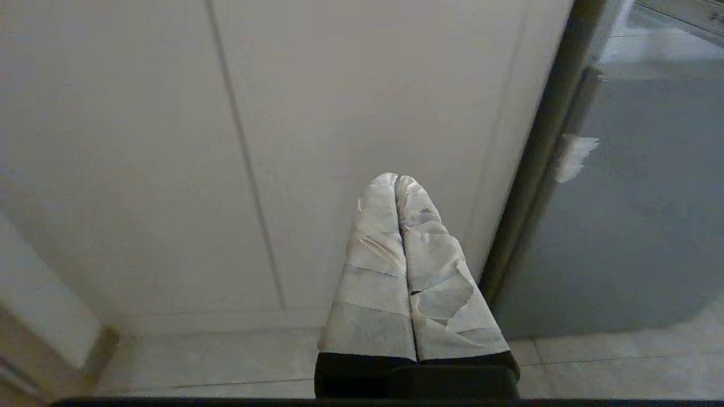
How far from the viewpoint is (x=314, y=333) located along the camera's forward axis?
44.00 inches

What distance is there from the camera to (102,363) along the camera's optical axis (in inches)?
41.24

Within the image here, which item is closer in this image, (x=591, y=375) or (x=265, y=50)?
(x=265, y=50)

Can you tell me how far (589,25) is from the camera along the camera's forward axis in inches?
22.68

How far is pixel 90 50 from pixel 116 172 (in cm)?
23.8

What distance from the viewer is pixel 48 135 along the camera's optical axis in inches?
25.26

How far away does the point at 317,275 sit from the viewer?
38.16 inches

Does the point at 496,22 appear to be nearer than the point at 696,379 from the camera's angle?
Yes

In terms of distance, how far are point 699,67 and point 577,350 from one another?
0.85 m

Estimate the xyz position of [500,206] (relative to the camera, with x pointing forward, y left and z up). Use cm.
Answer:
(84.9, -31.9, 0.2)

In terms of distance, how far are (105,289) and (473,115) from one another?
3.276 feet

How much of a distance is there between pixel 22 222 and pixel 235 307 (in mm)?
519

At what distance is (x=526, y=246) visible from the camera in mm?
833

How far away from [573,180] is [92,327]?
1.26 metres

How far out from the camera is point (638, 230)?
2.632 ft

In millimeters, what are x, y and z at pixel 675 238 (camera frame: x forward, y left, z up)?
(833, -719, -74)

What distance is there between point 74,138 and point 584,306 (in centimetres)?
125.9

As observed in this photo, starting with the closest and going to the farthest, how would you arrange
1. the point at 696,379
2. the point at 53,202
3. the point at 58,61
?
the point at 58,61 → the point at 53,202 → the point at 696,379

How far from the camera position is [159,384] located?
40.78 inches

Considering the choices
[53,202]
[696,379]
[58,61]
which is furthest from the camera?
[696,379]

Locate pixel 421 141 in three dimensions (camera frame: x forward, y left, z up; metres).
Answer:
(0.702, -0.113, 0.125)

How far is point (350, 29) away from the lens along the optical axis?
1.818 ft
